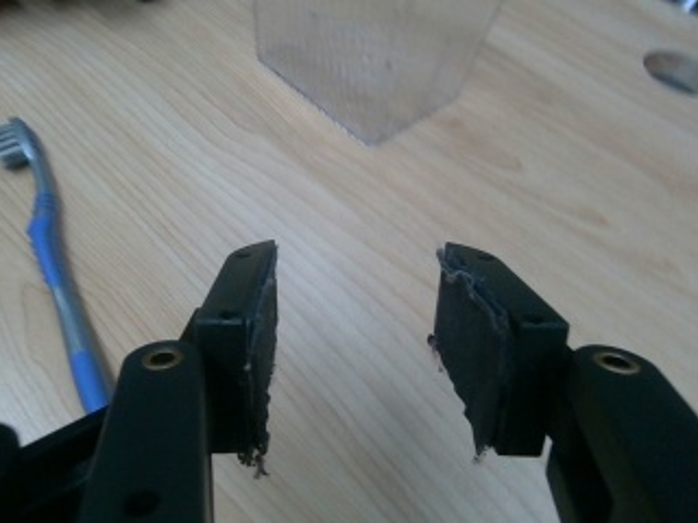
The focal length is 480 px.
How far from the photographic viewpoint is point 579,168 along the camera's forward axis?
0.876ft

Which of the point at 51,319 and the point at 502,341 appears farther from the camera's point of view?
the point at 51,319

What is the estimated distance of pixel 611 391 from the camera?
2.55 inches

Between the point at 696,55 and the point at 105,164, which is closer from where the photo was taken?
the point at 105,164

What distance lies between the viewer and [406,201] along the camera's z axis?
23.6 cm

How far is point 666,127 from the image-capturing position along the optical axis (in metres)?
0.30

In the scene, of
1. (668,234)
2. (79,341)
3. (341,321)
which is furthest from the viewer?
(668,234)

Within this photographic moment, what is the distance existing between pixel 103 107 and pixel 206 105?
0.177 feet

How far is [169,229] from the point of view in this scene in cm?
20.6

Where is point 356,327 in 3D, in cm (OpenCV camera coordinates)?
(0.3, 2.7, 19.5)

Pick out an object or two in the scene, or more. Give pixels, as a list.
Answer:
- clear square plastic cup (371, 55)

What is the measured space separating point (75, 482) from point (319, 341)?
0.437 feet

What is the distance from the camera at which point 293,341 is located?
7.36 inches

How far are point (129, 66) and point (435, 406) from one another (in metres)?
0.24

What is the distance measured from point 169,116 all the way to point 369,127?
0.11m

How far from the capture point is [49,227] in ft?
0.62

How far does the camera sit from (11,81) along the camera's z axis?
9.61 inches

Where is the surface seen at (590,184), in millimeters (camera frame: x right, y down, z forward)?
(127, -41, 262)
